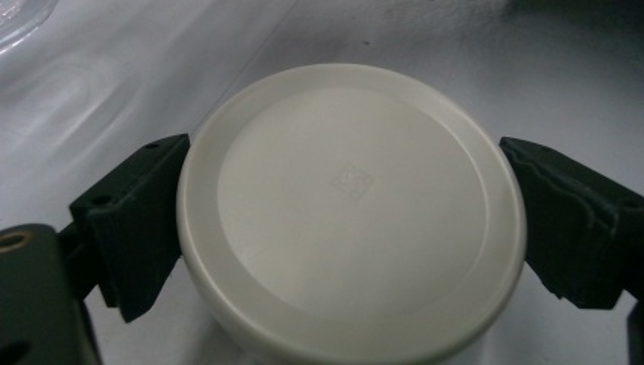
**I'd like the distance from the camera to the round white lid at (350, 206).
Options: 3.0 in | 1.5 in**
3.0 in

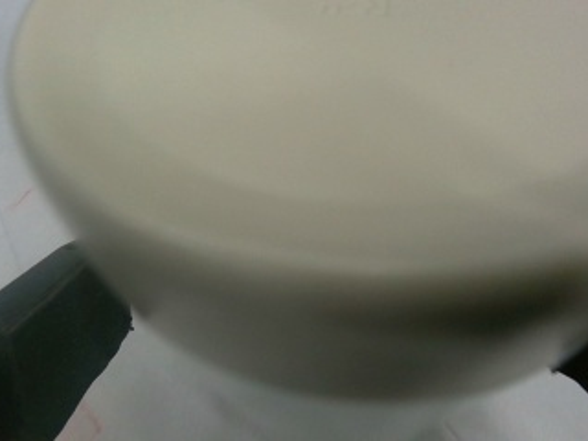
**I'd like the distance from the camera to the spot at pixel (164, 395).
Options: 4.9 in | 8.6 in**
4.9 in

